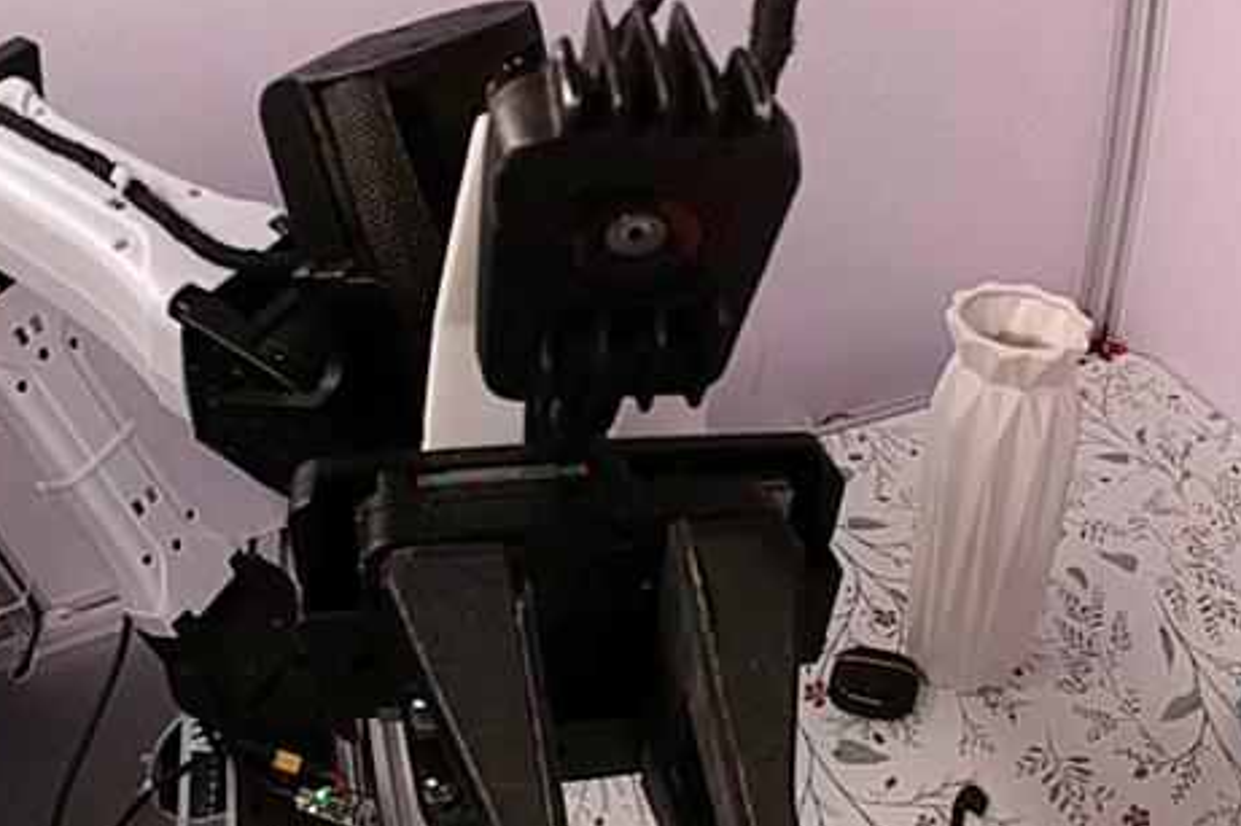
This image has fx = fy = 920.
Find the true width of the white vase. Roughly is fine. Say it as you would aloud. eight centimetres
